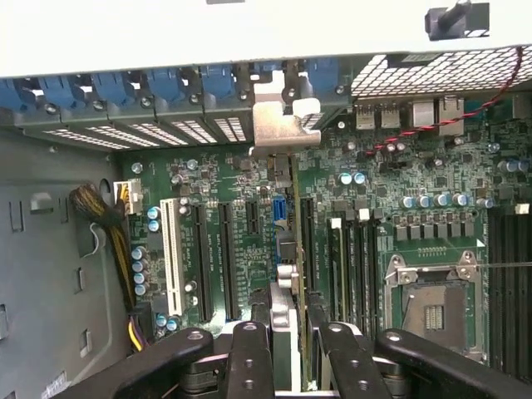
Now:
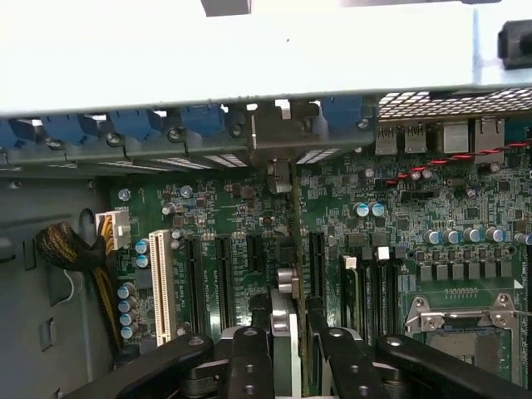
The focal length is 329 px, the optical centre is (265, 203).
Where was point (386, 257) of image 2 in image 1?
[367, 218]
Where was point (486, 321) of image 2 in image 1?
[453, 275]
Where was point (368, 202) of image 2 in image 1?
[351, 172]
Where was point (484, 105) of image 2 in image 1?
[443, 84]
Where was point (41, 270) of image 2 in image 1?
[71, 225]
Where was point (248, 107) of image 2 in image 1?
[252, 77]
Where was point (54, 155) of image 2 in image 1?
[98, 116]
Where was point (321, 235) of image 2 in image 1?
[310, 201]
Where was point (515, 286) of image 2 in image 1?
[478, 244]
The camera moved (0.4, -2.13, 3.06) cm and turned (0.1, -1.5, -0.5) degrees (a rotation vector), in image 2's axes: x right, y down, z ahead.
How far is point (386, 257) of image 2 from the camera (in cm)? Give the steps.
In image 1: (367, 218)
Lens distortion: small
With the camera's turn undone = (367, 218) rotated by (-0.1, 1.5, 0.5) degrees = (376, 220)
Shift in y = 220 - 257 = -37 px
Pixels from centre = 220 - 203 = 17 px
Depth = (focal length × move down - pixels from centre × move ahead) / shift = (329 × (-2.13) - 17 × 3.06) / (-37) = (-700.77 - 52.02) / (-37) = -752.79 / (-37) = 20.3 cm
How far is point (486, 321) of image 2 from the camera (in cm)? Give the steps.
In image 1: (453, 275)
Lens distortion: small
With the camera's turn undone = (453, 275) rotated by (-0.1, 1.5, 0.5) degrees = (464, 278)
Shift in y = 278 - 321 = -43 px
Pixels from centre = 278 - 203 = 75 px
Depth = (focal length × move down - pixels from centre × move ahead) / shift = (329 × (-2.13) - 75 × 3.06) / (-43) = (-700.77 - 229.5) / (-43) = -930.27 / (-43) = 21.6 cm
